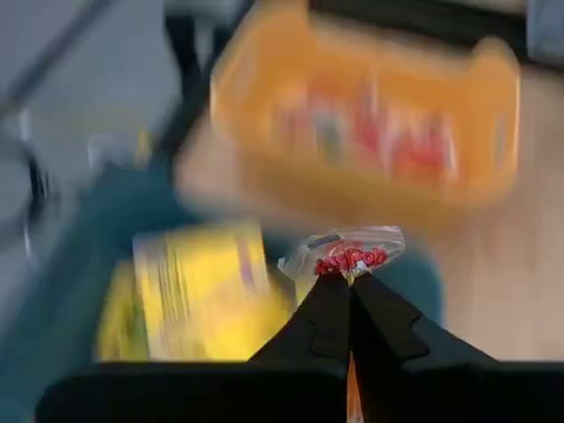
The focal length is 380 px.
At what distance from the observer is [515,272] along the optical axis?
0.272 m

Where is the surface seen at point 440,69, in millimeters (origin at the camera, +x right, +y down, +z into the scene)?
(132, -118, 307)

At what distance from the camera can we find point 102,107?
1.429m

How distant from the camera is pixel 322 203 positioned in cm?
30.3

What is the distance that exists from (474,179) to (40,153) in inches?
56.56

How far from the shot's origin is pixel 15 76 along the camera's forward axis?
4.943 feet

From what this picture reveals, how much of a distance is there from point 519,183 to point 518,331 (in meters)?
0.128

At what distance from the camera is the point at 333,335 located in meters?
0.065

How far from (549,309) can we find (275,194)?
22.3 centimetres

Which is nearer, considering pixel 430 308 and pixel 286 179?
pixel 430 308

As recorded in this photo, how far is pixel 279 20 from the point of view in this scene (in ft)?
1.020

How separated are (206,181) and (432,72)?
210 millimetres

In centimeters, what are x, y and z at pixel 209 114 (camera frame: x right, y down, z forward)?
(-6.3, -8.6, 34.5)

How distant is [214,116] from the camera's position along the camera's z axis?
249 mm

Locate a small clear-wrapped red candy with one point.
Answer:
[346,254]

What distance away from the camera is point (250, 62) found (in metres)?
0.300

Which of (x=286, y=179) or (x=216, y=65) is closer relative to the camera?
(x=286, y=179)

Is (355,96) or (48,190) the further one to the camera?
(48,190)
